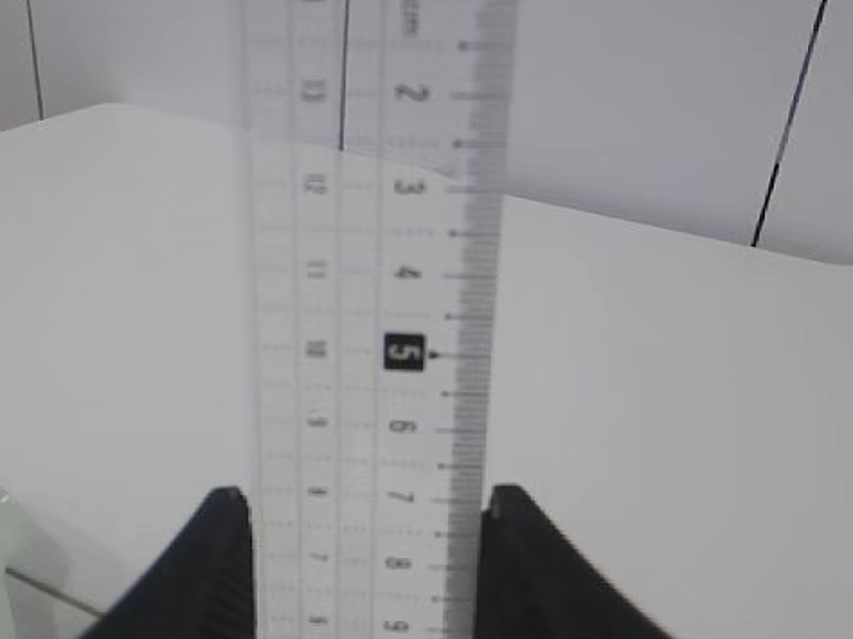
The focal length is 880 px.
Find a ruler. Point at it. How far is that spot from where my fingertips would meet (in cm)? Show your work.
Where the fingertips would meet: pixel (359, 512), depth ≈ 12.1 cm
Ruler: pixel (375, 29), depth ≈ 10.0 cm
Ahead = object depth − fingertip depth = 10.0 − 12.1 = -2.1 cm
Right of the fingertips ≈ 0.2 cm
Down from the fingertips ≈ -5.9 cm
Straight-line distance = √(ahead² + right² + down²) = √((-2.1)² + 0.2² + (-5.9)²) = 6.3 cm
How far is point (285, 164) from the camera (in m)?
0.106
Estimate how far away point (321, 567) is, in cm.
12.4
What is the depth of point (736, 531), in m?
0.412
